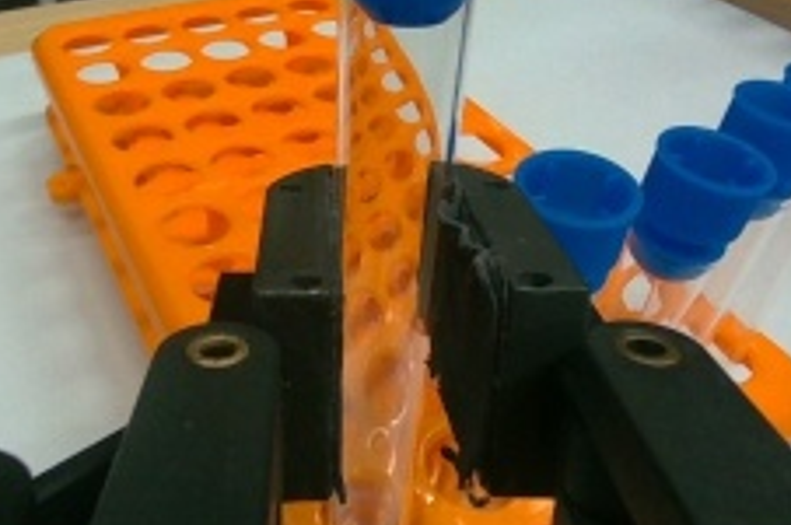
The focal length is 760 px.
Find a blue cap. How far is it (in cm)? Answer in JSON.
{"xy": [579, 190], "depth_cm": 8.8}
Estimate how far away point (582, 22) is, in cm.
41.9
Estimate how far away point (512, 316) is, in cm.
7.2
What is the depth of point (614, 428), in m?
0.064
